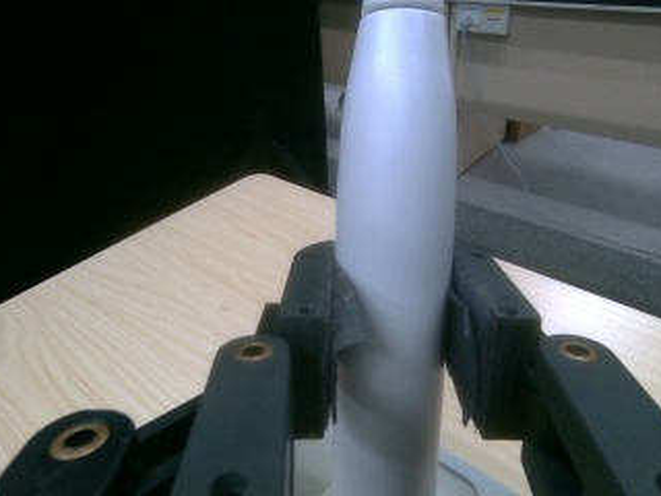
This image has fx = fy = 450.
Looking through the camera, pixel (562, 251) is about 142 cm away.
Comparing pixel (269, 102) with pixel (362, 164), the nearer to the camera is pixel (362, 164).
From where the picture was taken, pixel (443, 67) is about 8 cm away.
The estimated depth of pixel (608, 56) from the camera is 125 cm.
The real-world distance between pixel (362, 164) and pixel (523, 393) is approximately 5 cm.
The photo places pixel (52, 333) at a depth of 40 cm.
